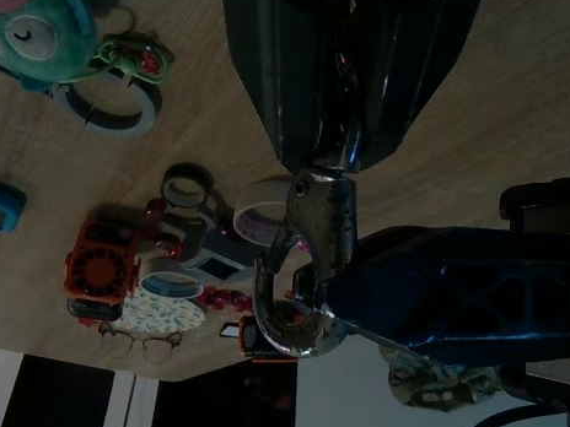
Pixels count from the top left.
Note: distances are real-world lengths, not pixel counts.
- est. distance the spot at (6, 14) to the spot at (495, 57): 27.7 centimetres.
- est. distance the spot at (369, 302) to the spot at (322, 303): 0.8 centimetres.
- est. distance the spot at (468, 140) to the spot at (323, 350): 33.3 centimetres.
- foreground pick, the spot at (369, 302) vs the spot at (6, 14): The spot at (369, 302).
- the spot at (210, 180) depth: 43.7 centimetres.
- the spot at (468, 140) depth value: 38.2 centimetres.
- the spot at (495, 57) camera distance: 31.2 centimetres.
